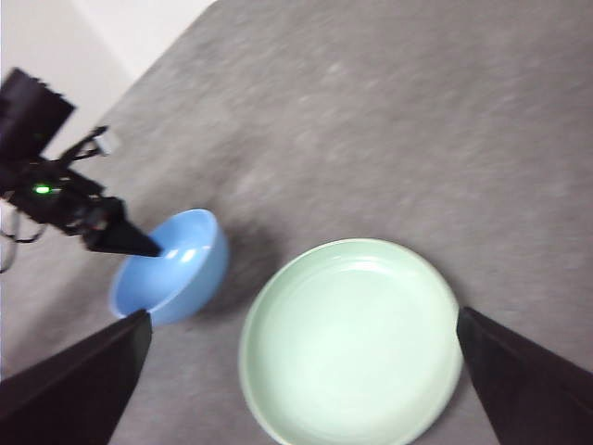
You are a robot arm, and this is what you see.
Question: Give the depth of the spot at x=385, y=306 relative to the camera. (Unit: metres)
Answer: 0.399 m

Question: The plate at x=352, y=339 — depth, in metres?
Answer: 0.390 m

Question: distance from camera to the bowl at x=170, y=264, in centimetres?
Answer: 48.7 cm

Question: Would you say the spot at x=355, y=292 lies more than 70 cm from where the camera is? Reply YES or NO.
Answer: NO

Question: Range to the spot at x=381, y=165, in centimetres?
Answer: 50.2 cm

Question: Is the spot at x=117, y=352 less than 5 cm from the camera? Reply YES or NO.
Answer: NO

